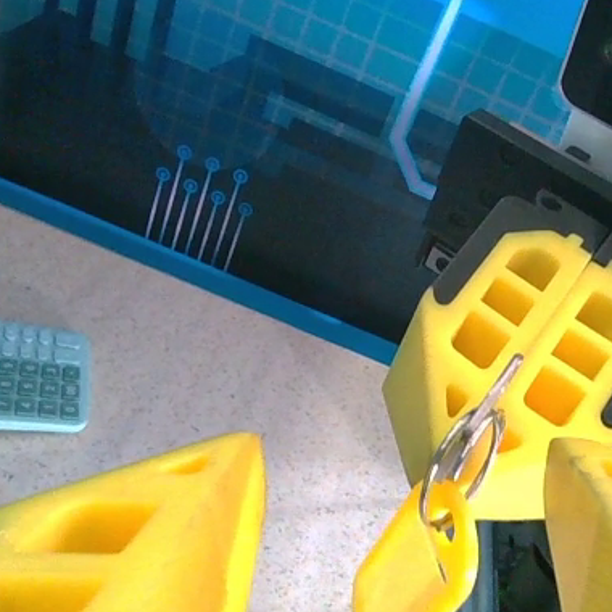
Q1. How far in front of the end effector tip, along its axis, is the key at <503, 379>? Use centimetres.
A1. That'd be 3.1cm.

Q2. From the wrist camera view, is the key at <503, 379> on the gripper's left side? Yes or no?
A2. No.

